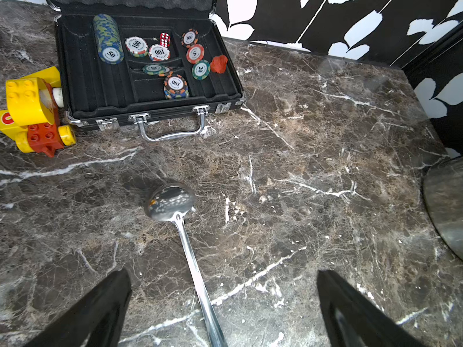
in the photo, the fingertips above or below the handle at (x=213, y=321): above
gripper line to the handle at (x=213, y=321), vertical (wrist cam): down: 0.200 m
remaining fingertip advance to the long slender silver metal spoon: 0.151 m
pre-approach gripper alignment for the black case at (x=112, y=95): left: 0.181 m, up: 0.043 m
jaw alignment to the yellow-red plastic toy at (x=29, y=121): left: 0.241 m, up: 0.028 m
